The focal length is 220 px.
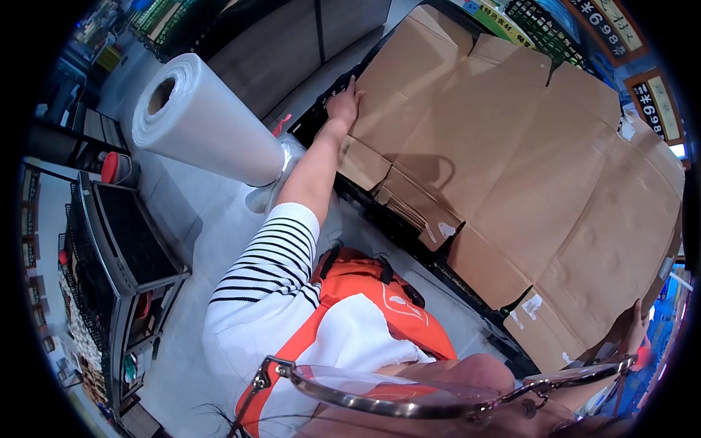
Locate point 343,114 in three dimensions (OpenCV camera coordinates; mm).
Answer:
(-35, -240, 464)

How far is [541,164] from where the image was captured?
1.068 ft

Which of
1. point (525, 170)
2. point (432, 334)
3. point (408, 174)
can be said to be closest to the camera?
point (432, 334)

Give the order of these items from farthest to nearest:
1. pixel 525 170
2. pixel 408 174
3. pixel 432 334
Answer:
pixel 408 174 > pixel 525 170 > pixel 432 334

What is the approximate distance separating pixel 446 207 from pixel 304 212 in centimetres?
32.0

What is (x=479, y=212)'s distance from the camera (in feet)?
1.372

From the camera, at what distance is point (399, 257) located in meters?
1.469

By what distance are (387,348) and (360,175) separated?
0.415m

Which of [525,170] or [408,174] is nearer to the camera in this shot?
[525,170]

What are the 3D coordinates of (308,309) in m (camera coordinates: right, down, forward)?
(-0.051, 0.088, 0.204)

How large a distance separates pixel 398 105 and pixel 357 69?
146 mm

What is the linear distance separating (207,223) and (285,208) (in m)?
1.452

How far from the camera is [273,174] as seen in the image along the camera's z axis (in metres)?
0.361

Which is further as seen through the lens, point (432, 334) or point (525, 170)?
point (525, 170)

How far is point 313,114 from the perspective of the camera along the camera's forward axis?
1.646 ft

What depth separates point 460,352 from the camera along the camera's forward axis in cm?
158.6

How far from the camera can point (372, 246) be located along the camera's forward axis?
1.476 meters

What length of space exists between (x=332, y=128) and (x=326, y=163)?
0.359ft

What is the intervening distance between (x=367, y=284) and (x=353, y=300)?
0.306ft

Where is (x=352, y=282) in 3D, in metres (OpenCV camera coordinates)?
(-0.010, 0.087, 0.306)

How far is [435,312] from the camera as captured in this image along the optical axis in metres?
1.572

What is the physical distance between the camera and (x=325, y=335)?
0.183m
